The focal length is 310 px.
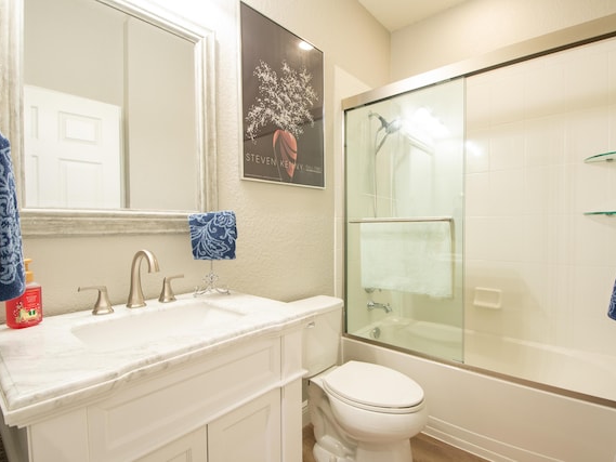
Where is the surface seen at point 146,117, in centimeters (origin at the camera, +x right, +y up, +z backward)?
(-60, 42, -120)

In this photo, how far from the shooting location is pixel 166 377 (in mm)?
711

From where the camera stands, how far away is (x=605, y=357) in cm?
166

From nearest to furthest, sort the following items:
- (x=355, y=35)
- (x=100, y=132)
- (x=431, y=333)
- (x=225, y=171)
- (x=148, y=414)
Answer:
(x=148, y=414), (x=100, y=132), (x=225, y=171), (x=431, y=333), (x=355, y=35)

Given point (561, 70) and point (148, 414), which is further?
point (561, 70)

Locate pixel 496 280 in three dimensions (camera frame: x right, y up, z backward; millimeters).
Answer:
(1263, -333, -2047)

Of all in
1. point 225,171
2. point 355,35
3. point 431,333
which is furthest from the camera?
point 355,35

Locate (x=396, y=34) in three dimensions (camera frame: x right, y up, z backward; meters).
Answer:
(0.72, 1.58, -2.50)

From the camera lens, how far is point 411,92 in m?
1.76

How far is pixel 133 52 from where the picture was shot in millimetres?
1172

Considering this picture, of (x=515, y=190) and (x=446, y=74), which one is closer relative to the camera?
(x=446, y=74)

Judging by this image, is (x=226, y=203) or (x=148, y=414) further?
(x=226, y=203)

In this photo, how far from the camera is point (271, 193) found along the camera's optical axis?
1.61 metres

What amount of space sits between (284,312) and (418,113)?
142 centimetres

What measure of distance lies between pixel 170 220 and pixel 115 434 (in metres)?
0.74

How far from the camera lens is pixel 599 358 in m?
1.66

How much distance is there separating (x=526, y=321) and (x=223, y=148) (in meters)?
2.06

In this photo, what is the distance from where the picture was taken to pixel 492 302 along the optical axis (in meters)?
2.04

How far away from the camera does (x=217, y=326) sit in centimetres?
87

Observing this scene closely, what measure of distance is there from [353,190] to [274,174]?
2.15 ft

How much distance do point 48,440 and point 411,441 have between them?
5.32 feet

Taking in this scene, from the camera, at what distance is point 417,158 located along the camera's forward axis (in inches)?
72.0

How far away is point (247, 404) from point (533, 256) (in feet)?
6.31
